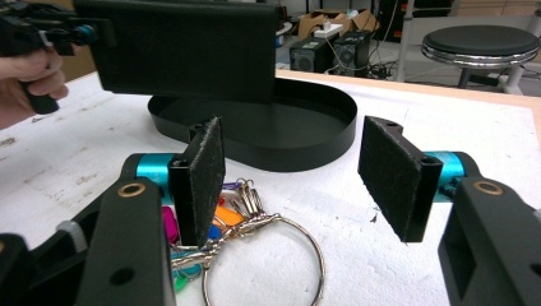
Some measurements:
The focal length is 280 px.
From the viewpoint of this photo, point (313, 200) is 24.5 cm away.
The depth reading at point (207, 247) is 20.5 cm.
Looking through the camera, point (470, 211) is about 6.2 cm away.
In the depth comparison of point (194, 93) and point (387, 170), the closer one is point (387, 170).
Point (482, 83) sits 171.5 cm from the camera.
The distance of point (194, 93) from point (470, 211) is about 28.1 cm.
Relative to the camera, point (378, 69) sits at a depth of 197.2 cm.
